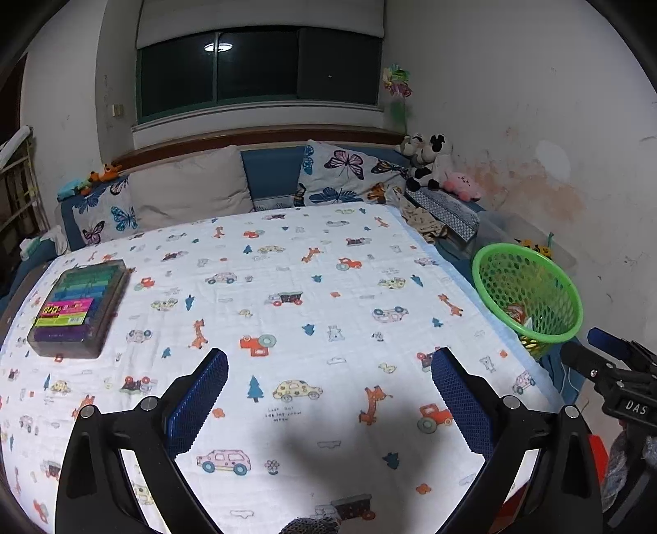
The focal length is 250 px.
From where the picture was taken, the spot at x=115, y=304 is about 32.2 centimetres away.
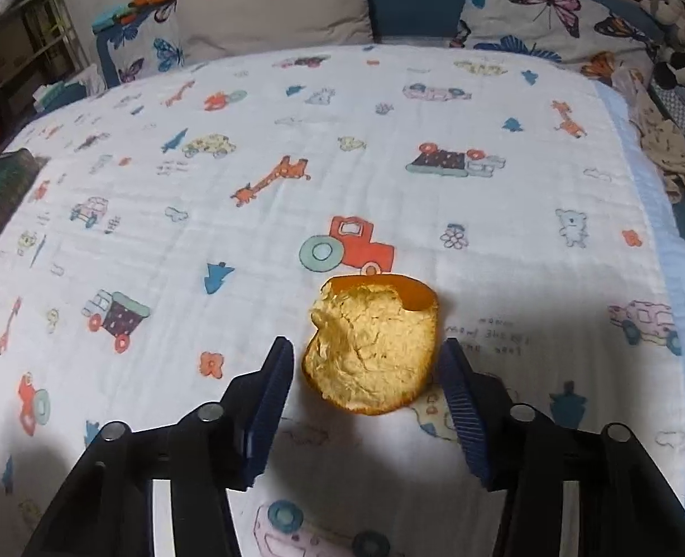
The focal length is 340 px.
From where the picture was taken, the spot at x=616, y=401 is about 10.1 centimetres away.
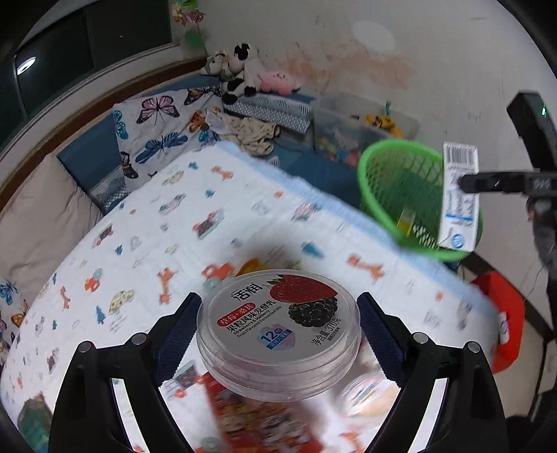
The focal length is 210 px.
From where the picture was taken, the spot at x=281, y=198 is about 32.6 centimetres away.
